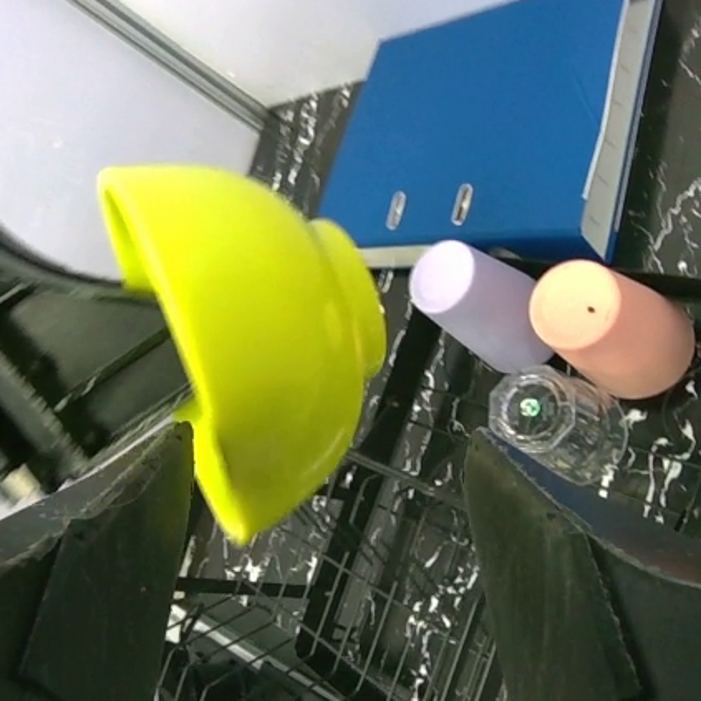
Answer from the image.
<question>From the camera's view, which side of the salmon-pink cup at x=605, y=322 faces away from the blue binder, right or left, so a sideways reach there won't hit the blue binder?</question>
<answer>right</answer>
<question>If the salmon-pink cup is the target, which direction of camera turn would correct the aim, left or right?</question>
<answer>right</answer>
